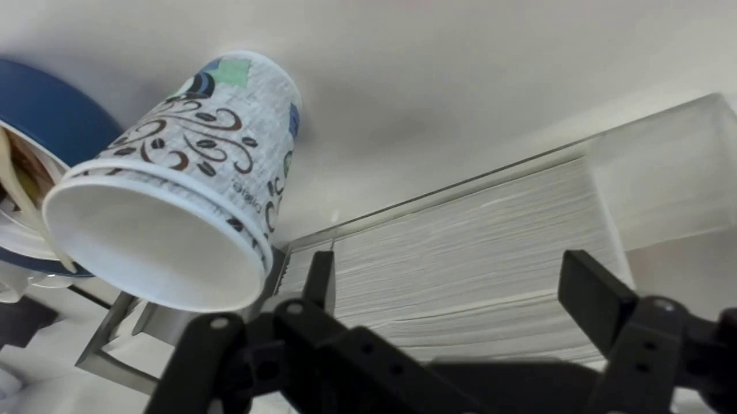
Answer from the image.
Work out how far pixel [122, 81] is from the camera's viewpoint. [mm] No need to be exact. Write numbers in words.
Two hundred sixty-four millimetres.
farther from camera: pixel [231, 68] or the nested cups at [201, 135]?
Pixel [231, 68].
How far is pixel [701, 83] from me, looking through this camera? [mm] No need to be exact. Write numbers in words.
Two hundred thirteen millimetres.
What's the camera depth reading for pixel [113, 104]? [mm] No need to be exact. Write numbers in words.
Two hundred seventy-eight millimetres.
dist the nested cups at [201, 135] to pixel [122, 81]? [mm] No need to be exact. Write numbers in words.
One hundred thirty-eight millimetres.
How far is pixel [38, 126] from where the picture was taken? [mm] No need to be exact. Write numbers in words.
Two hundred twenty-six millimetres.
